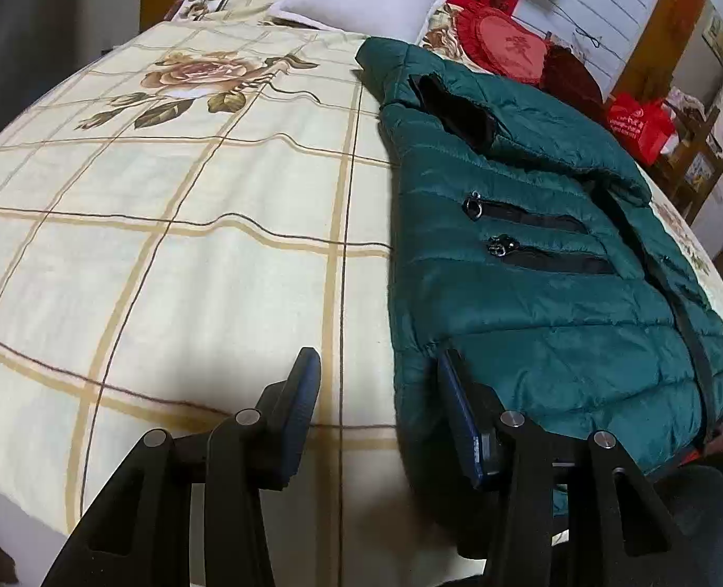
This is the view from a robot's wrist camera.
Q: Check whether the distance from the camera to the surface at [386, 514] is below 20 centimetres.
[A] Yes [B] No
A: [A]
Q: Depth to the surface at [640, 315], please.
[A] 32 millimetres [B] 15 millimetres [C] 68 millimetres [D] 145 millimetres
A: [D]
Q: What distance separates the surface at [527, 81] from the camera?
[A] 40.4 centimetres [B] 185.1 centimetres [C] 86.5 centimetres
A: [C]
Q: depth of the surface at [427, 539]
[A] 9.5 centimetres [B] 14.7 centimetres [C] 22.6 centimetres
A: [A]
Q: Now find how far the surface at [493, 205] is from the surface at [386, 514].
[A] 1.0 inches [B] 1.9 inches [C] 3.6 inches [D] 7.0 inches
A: [D]
